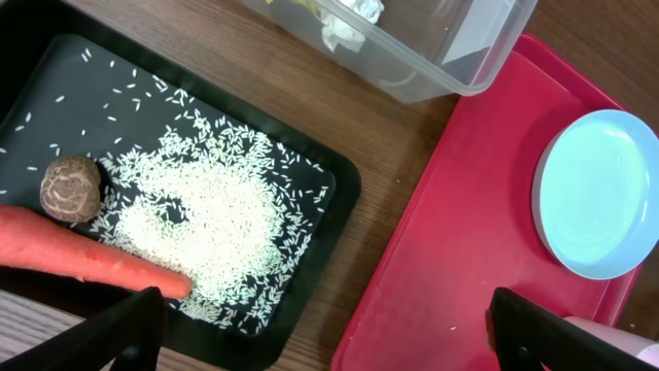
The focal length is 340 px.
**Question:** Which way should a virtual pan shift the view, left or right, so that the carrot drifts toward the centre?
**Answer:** left

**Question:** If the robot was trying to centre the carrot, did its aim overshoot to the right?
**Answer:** yes

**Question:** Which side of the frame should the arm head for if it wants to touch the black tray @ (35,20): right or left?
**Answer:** left

